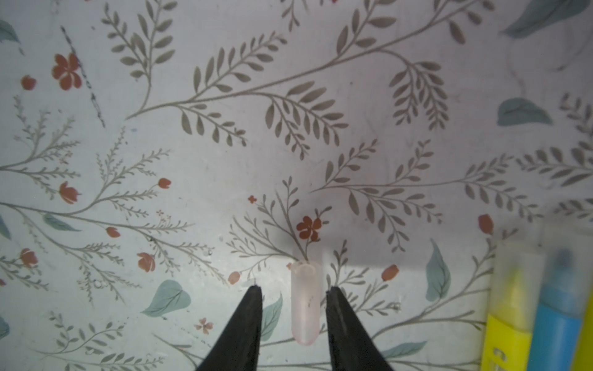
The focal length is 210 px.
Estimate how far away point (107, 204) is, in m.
0.12
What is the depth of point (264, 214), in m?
0.11
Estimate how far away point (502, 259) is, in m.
0.10
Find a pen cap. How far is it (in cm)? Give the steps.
Pixel: (305, 304)
Endpoints: (306, 262), (307, 345)
Size in the image = √((307 - 306)² + (345 - 262)²) = 83 px
Physical size ≈ 4.7 cm
Distance from the camera = focal length · physical size / size in the image = 210 · 4.7 / 83 = 11.9 cm
